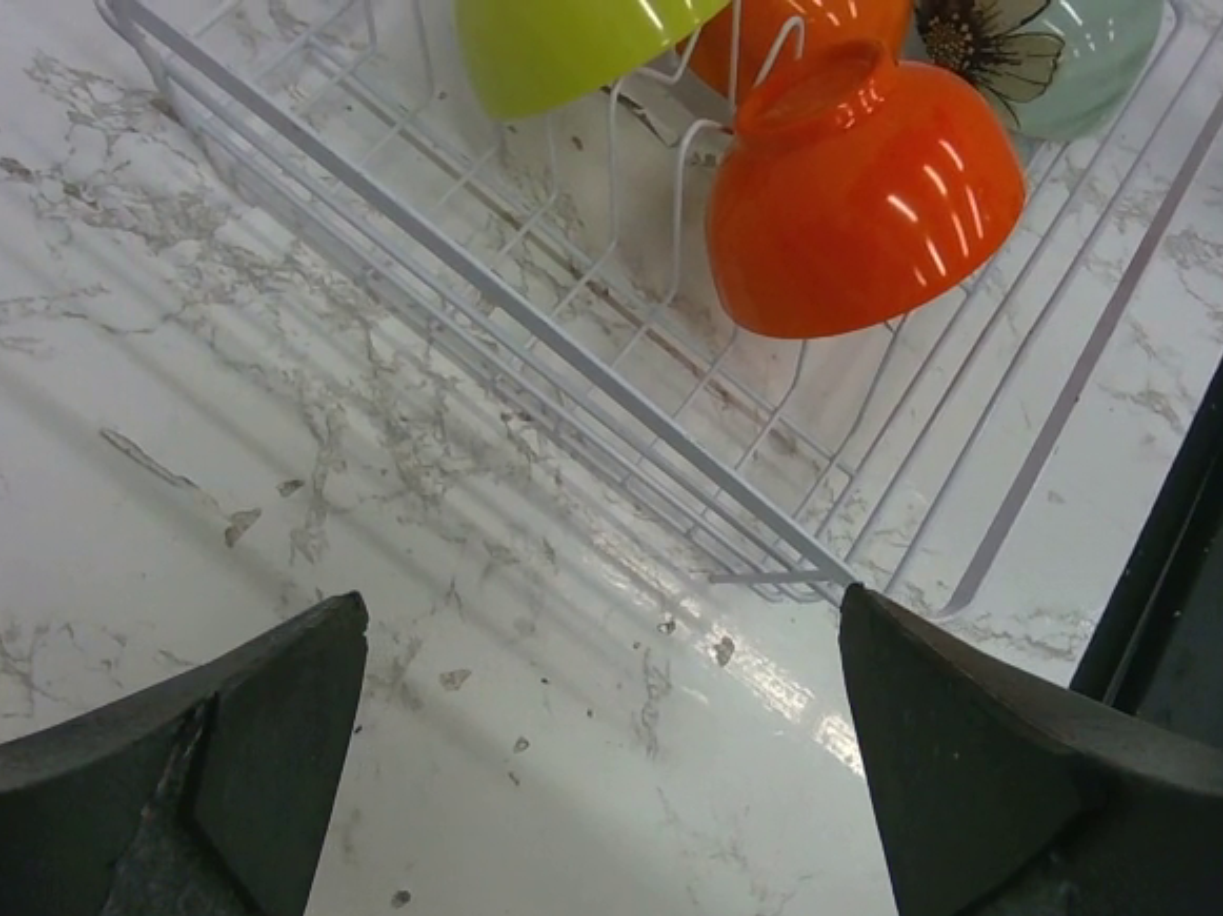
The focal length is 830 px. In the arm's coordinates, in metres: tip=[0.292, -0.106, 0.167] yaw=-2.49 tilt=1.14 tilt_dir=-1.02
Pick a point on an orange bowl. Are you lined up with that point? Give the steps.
Orange bowl: at (866, 188)
Spot straight below the gripper: (515, 663)
Offset right in the image ≈ 0.092 m
Offset up in the image ≈ 0.134 m
Image right, in the arm's axes = (cos(yaw), sin(yaw)) = (cos(-2.49), sin(-2.49)) = (-0.795, -0.606)
Image up, in the arm's axes = (-sin(yaw), cos(yaw)) = (0.606, -0.795)
Move = offset right × image right + offset up × image up = 0.092 × (-0.795, -0.606) + 0.134 × (0.606, -0.795) = (0.008, -0.162) m
New position = tip + move = (0.292, -0.106) + (0.008, -0.162) = (0.300, -0.268) m
Length of the move = √(0.008² + (-0.162)²) = 0.162 m
Lined up (within 0.02 m)? 0.162 ≥ 0.02, so no
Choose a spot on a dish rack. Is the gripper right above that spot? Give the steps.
Dish rack: at (876, 453)
Spot straight below the gripper: (515, 663)
Offset right in the image ≈ 0.156 m
Offset up in the image ≈ 0.091 m
Image right, in the arm's axes = (cos(yaw), sin(yaw)) = (cos(-2.49), sin(-2.49)) = (-0.795, -0.606)
Image up, in the arm's axes = (-sin(yaw), cos(yaw)) = (0.606, -0.795)
Move = offset right × image right + offset up × image up = 0.156 × (-0.795, -0.606) + 0.091 × (0.606, -0.795) = (-0.069, -0.167) m
New position = tip + move = (0.292, -0.106) + (-0.069, -0.167) = (0.223, -0.273) m
Length of the move = √((-0.069)² + (-0.167)²) = 0.181 m
Lined up (within 0.02 m)? 0.181 ≥ 0.02, so no
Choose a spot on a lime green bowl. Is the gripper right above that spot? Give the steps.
Lime green bowl: at (535, 53)
Spot straight below the gripper: (515, 663)
Offset right in the image ≈ -0.006 m (as if seen from straight overhead; perspective puts the point's pixel right of the landing spot)
Offset up in the image ≈ 0.182 m
Image right, in the arm's axes = (cos(yaw), sin(yaw)) = (cos(-2.49), sin(-2.49)) = (-0.795, -0.606)
Image up, in the arm's axes = (-sin(yaw), cos(yaw)) = (0.606, -0.795)
Move = offset right × image right + offset up × image up = -0.006 × (-0.795, -0.606) + 0.182 × (0.606, -0.795) = (0.115, -0.141) m
New position = tip + move = (0.292, -0.106) + (0.115, -0.141) = (0.407, -0.247) m
Length of the move = √(0.115² + (-0.141)²) = 0.182 m
Lined up (within 0.02 m)? 0.182 ≥ 0.02, so no
